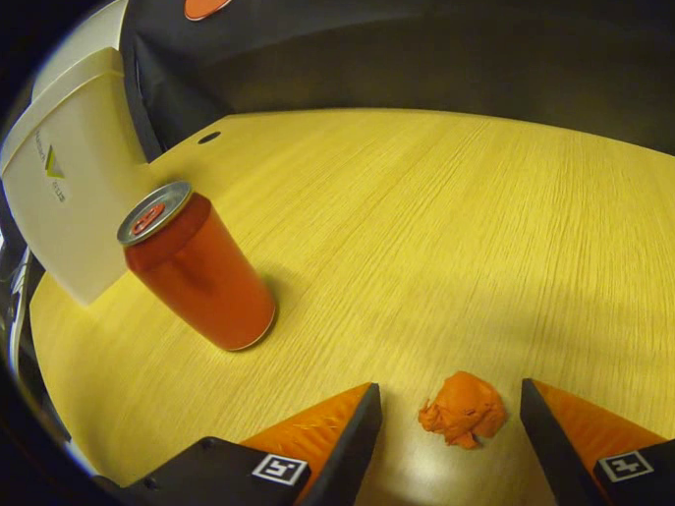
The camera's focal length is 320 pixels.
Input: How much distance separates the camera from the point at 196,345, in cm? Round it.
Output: about 22cm
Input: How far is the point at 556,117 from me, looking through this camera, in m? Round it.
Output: about 0.32m
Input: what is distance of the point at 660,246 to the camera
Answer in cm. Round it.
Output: about 15cm
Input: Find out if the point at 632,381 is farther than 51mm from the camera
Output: yes
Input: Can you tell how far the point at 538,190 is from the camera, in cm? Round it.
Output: about 24cm
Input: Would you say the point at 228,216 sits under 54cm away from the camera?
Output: yes
